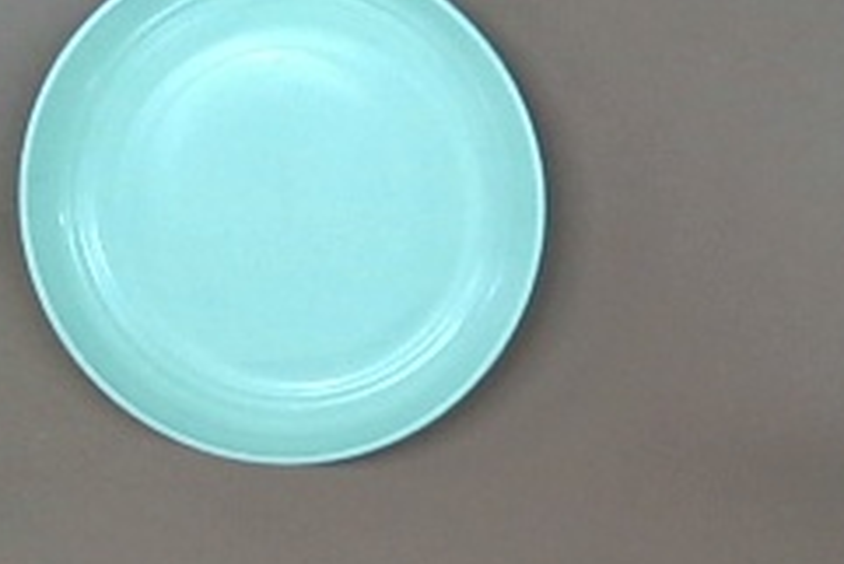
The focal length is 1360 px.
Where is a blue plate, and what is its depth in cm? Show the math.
Location: (281, 159)
Endpoints: (22, 201), (544, 201)
Size in the image = 544 - 22 = 522 px
True size ~ 19.8 cm
Depth = focal length * true size / size in the image = 1360 * 19.8 / 522 = 51.6 cm
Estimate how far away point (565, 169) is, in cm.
53.1
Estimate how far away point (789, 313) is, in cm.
53.8
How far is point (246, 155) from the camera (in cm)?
52.9
